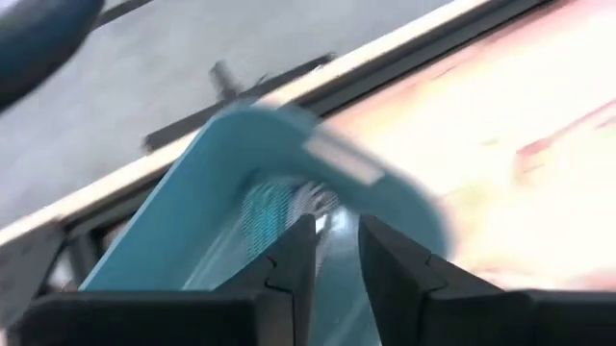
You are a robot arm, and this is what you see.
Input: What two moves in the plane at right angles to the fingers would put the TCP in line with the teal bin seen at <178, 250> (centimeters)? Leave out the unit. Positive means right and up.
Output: -9, -6
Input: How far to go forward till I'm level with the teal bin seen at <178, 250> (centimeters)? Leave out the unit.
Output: 7
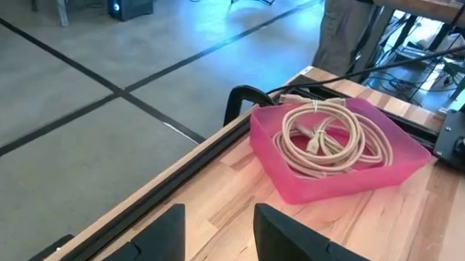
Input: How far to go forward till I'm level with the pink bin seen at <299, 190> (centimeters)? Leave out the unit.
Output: 32
